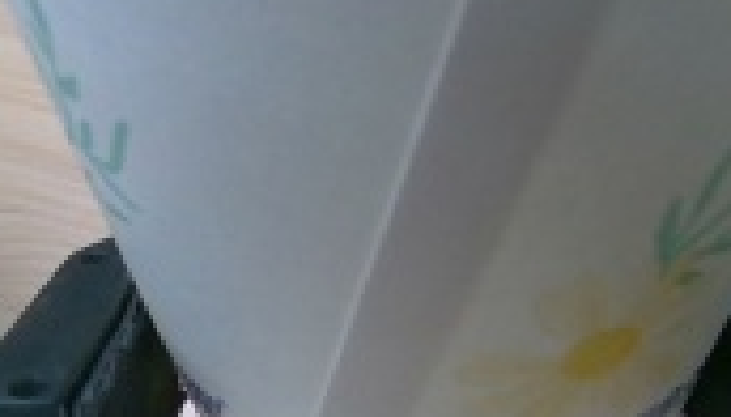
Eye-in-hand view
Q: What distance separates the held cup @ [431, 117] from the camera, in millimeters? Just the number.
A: 47
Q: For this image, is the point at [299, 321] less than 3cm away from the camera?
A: no
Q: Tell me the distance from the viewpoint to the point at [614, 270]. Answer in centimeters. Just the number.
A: 5.6
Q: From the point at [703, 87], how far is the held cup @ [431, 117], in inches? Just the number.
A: 0.5
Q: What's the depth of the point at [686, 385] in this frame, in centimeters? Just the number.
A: 7.5
